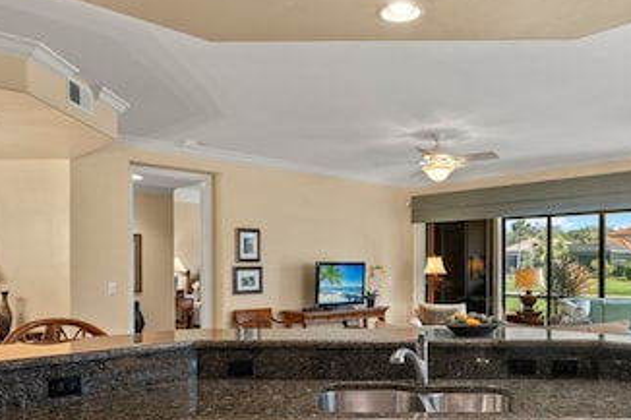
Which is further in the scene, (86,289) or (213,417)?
(86,289)

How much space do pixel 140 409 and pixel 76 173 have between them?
170 inches

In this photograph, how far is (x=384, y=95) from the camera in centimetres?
474

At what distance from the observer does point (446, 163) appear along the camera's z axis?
562cm

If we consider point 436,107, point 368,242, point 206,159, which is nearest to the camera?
point 436,107

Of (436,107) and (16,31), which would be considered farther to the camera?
(436,107)

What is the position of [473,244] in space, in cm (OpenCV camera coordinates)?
(254, 57, 925)

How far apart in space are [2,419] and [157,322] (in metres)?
7.69

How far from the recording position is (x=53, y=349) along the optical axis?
2.36m

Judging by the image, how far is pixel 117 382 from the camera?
239 cm

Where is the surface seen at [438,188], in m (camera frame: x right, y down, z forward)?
(1.93, -0.31, 9.13)

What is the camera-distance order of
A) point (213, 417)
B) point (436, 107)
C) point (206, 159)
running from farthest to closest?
point (206, 159) → point (436, 107) → point (213, 417)

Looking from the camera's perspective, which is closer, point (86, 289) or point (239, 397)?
point (239, 397)

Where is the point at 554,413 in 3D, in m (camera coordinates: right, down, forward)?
(0.82, 0.69, 1.89)

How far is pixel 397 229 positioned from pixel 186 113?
489cm

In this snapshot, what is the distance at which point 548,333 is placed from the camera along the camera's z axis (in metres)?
2.73

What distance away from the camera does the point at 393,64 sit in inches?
159

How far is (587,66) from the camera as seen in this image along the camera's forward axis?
3968 millimetres

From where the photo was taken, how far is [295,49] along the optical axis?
379 centimetres

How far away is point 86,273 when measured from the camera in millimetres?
5857

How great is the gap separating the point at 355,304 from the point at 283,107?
3951 millimetres

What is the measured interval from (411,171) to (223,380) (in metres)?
6.07

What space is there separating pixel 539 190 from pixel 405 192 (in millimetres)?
2233
